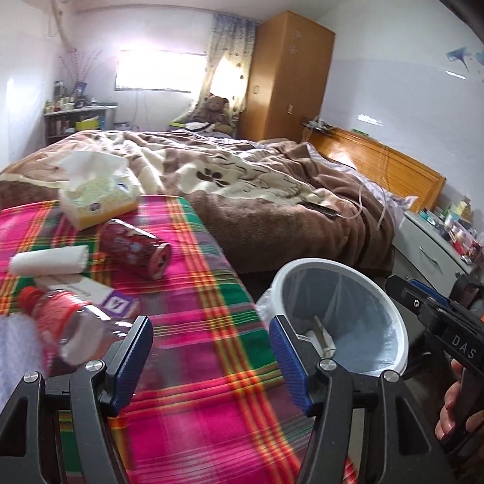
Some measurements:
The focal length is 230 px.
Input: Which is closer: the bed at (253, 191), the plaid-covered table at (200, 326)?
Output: Pretty sure it's the plaid-covered table.
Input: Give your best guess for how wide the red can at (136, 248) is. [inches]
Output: Probably around 2 in.
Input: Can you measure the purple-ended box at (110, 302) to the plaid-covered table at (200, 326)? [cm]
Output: Straight line: 10 cm.
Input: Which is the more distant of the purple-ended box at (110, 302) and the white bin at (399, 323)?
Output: The white bin, I'd say.
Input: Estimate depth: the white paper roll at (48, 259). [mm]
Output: I'd estimate 213 mm.
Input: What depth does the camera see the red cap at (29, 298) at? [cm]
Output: It's roughly 17 cm from the lens.
